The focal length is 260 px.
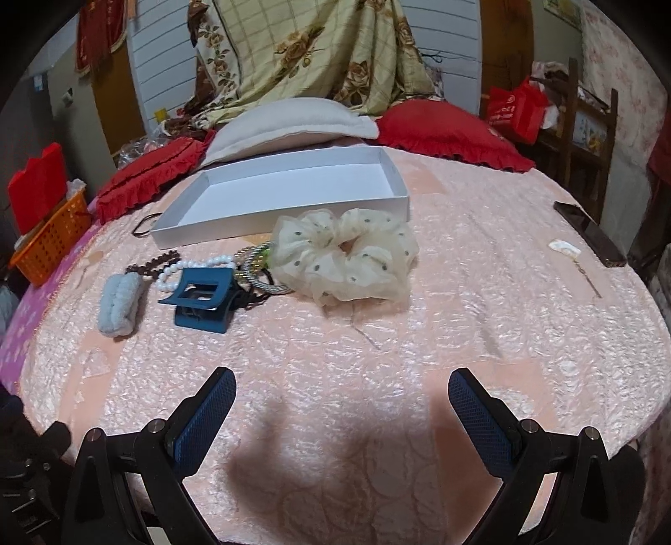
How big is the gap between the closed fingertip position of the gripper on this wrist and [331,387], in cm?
4.0

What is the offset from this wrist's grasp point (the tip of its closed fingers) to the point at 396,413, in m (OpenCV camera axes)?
(0.035, 0.035, 0.016)

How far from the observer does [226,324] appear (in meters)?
0.200

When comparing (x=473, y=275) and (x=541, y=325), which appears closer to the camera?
(x=541, y=325)

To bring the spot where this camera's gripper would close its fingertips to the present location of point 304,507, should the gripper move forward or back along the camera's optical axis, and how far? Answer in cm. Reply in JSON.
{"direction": "back", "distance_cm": 1.9}

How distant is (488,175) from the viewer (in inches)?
15.18

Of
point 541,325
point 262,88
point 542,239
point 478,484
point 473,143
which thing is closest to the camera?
point 478,484

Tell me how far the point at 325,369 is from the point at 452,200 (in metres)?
0.284

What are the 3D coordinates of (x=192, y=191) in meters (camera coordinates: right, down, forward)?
(-0.255, -0.186, 0.374)

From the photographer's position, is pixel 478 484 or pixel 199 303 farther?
pixel 199 303

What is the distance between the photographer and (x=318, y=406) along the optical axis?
0.504 feet

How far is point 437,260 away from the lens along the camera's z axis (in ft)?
0.768

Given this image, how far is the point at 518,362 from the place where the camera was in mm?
156

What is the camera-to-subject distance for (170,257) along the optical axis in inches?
10.86

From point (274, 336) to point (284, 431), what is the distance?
73 millimetres

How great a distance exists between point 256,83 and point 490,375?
119.1cm

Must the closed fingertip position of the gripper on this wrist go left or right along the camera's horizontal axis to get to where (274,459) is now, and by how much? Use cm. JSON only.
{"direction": "left", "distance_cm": 3.9}

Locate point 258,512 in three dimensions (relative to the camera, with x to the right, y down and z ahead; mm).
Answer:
(-47, 126, 107)

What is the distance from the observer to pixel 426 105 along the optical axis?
0.480 metres

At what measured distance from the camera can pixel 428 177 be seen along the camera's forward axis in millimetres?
366

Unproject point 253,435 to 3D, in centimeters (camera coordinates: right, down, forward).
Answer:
(-5.4, 8.8, 14.2)

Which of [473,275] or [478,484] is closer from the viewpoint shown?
[478,484]

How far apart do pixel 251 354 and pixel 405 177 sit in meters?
0.334

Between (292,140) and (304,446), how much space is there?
546 millimetres

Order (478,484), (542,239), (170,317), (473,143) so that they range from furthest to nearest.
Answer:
(473,143) → (542,239) → (170,317) → (478,484)

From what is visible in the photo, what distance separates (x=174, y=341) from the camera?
0.194 meters

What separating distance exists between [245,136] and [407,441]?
0.597 metres
